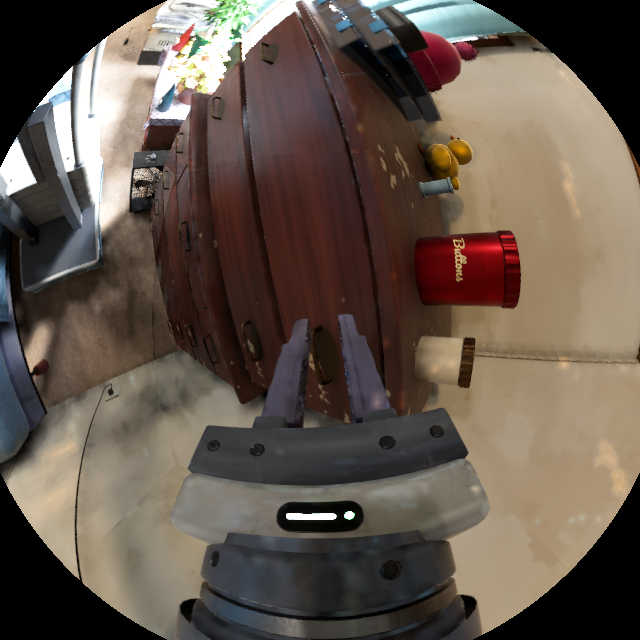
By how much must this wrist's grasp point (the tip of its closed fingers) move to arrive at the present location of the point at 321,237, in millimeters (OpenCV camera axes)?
(-2, -103, 72)

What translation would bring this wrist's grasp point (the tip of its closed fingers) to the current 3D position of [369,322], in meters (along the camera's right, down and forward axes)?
(0.052, -0.002, 0.066)

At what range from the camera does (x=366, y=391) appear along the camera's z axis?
0.274 ft

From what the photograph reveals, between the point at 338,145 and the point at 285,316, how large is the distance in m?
0.251

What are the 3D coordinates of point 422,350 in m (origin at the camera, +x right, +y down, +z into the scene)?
(0.135, 0.040, 0.257)

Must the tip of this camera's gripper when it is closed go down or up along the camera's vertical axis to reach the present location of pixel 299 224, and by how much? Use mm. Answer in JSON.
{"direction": "up", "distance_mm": 128}

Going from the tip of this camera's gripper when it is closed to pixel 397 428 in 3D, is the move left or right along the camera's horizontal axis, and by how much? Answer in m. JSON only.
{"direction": "right", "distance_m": 0.019}

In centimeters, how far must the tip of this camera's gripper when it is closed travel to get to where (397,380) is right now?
11.9

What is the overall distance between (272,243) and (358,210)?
0.149 metres

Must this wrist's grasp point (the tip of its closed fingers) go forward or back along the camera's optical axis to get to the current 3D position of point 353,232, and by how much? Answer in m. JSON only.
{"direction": "forward", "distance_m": 0.043}

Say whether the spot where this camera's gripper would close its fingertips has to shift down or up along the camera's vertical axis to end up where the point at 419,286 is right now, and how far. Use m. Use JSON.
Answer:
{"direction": "up", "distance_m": 0.048}

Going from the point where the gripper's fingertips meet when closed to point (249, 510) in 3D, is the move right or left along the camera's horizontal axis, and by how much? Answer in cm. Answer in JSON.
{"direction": "left", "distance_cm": 2.0}

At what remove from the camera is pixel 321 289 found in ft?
0.871

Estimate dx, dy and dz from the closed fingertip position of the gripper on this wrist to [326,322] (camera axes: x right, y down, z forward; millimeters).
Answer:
(5, -2, 109)

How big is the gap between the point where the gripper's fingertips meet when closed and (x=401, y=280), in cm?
10.1

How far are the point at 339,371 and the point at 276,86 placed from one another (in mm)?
463

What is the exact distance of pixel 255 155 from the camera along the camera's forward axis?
0.865ft

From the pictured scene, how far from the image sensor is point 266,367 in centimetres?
42.7

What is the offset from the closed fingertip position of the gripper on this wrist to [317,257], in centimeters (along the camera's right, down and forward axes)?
(-0.7, -8.1, 8.5)

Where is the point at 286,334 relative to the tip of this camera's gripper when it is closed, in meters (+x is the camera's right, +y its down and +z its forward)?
(-0.058, 0.018, 0.175)
